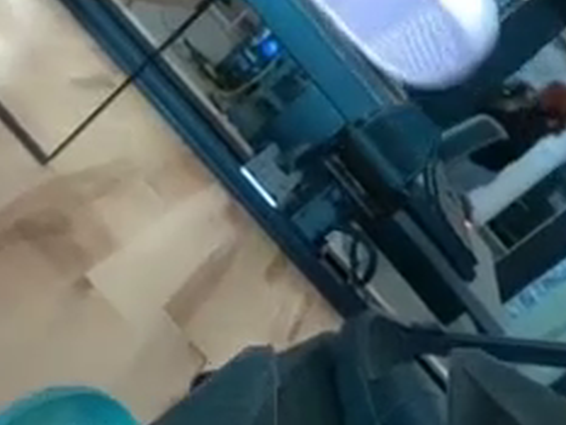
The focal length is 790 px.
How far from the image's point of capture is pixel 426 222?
3.441ft

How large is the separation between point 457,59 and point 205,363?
0.28 m

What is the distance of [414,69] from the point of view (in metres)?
0.34

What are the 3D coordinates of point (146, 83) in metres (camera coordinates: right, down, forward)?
(-0.140, -0.132, 0.819)

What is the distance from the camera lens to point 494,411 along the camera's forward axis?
0.09 metres

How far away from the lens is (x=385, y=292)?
3.205ft

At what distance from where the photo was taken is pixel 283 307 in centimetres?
71.4

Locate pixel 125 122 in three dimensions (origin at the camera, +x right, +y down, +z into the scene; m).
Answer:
(-0.141, -0.080, 0.710)

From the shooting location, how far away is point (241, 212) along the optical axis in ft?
2.65

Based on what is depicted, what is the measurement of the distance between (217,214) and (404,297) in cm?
38.5

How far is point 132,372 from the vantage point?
44.6 cm

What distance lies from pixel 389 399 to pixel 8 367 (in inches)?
8.58

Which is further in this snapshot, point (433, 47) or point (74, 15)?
point (74, 15)

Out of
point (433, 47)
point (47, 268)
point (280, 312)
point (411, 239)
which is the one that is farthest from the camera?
point (411, 239)

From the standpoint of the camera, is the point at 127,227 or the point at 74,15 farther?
the point at 74,15

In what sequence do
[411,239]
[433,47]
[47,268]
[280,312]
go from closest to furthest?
[433,47] < [47,268] < [280,312] < [411,239]

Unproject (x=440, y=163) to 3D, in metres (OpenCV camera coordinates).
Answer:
(0.146, -0.044, 0.728)

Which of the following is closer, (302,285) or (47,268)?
(47,268)

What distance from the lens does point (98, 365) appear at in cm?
42.3

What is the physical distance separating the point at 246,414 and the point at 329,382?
0.41 metres

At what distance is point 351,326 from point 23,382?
0.774 feet

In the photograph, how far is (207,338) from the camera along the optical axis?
551mm

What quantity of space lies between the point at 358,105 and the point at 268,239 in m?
0.41
